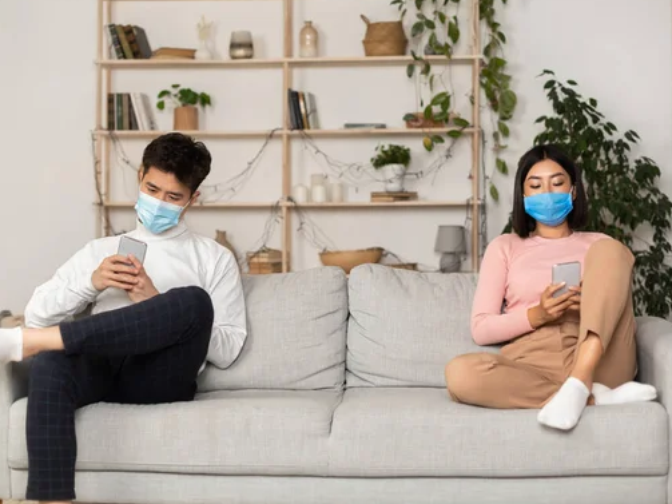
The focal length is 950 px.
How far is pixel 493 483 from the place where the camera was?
2.28 metres

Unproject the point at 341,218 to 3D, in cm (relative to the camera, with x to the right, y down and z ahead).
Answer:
(3, -18, 509)

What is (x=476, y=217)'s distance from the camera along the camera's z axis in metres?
4.88

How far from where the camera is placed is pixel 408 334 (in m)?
2.78

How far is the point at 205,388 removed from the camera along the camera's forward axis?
273cm

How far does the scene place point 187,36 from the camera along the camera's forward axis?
513 centimetres

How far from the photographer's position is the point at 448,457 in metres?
2.26

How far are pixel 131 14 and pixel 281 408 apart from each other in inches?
135

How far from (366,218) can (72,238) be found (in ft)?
5.30

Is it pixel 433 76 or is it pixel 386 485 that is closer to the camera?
pixel 386 485

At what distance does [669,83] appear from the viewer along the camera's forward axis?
16.3 ft

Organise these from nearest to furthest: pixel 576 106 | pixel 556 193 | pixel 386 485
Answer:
pixel 386 485
pixel 556 193
pixel 576 106

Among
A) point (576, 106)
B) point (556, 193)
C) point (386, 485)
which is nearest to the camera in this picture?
point (386, 485)

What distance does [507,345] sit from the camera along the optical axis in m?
2.65

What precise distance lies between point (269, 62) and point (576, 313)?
280 centimetres

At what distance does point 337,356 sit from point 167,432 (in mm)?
676

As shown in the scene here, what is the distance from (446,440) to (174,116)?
3.19 meters

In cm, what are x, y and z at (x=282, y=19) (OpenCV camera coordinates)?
(-29, -125, 509)

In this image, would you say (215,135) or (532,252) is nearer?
(532,252)

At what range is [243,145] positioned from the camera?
16.8 feet

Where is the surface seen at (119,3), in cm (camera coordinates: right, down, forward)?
(-117, -135, 515)

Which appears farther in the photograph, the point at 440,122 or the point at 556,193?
the point at 440,122

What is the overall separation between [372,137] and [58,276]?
107 inches
